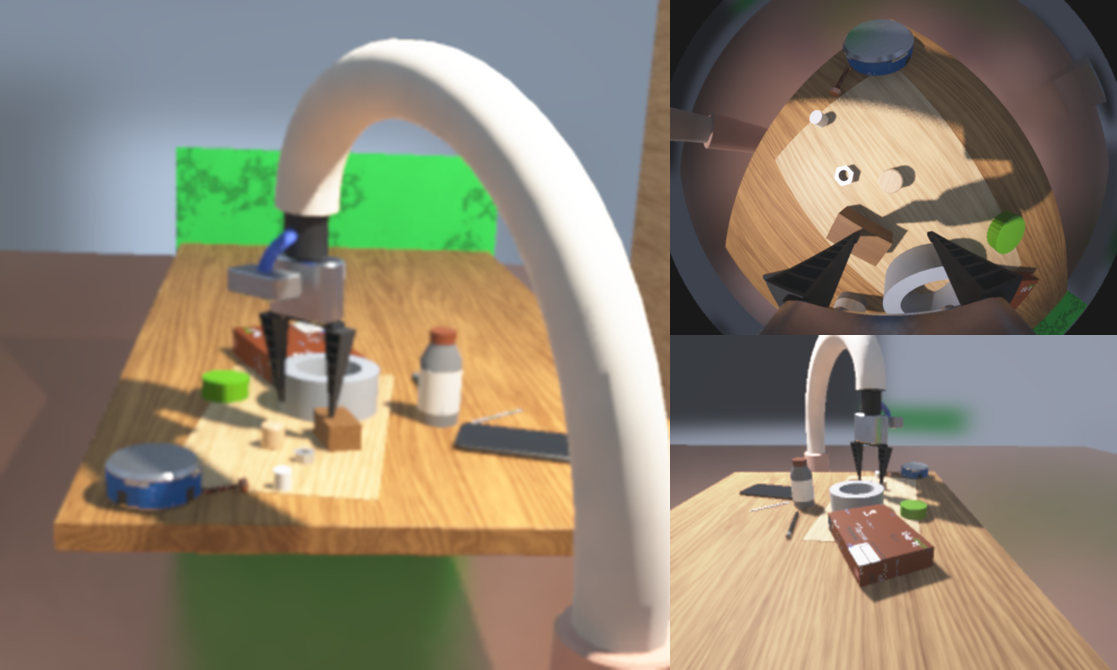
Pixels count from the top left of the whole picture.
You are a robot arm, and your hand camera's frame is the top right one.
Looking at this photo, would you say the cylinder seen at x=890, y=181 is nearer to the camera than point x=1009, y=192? Yes.
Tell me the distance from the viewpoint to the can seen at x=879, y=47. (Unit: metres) The can seen at x=879, y=47 sits about 0.12 metres away.
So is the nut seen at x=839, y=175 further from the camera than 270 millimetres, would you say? No.
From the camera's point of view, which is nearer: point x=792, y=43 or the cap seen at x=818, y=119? The cap seen at x=818, y=119, I think.
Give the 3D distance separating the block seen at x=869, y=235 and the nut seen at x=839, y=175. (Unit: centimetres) approx 7 centimetres
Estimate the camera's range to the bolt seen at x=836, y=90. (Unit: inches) Looks like 6 inches.
